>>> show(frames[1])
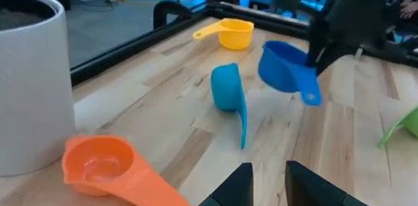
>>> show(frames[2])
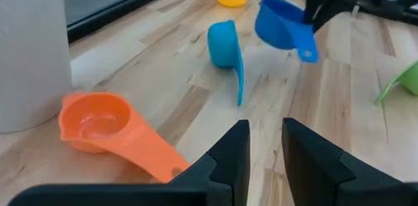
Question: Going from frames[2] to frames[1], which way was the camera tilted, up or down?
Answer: up

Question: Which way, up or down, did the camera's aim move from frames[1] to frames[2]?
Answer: down

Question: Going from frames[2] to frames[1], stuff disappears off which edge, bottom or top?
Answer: bottom

